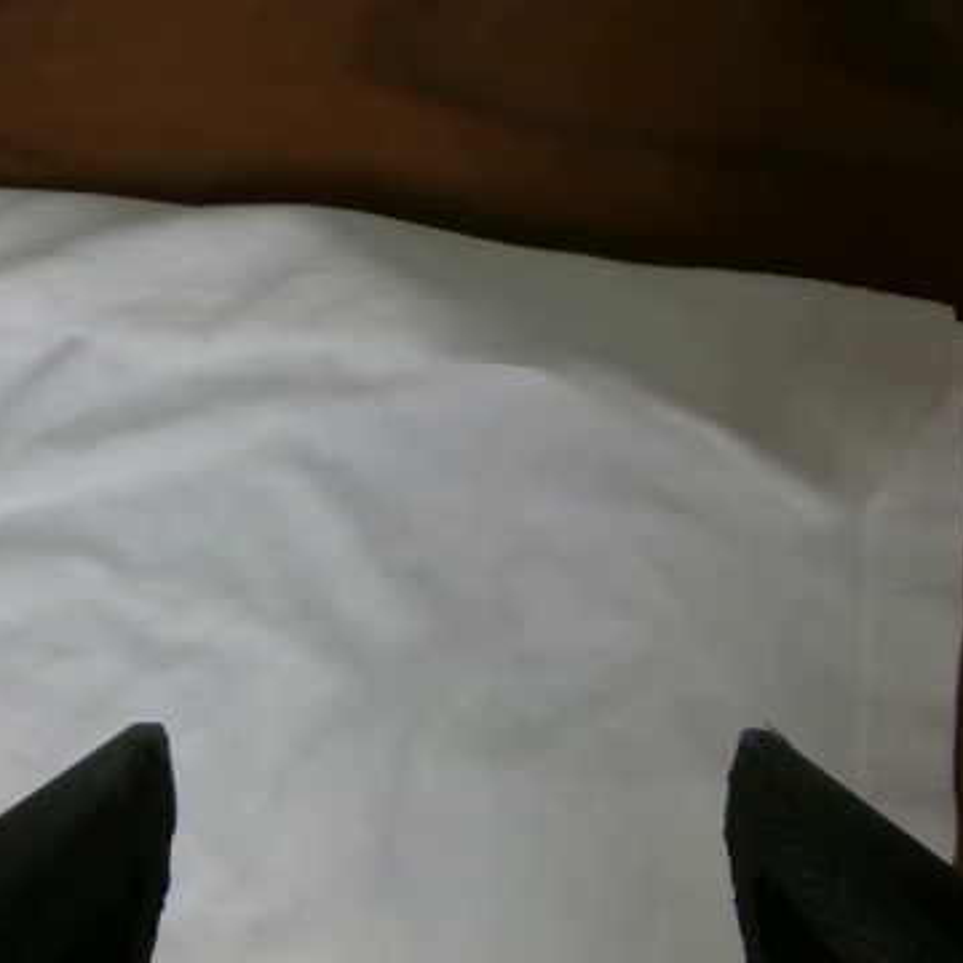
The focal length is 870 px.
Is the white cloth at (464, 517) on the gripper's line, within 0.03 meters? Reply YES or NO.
YES

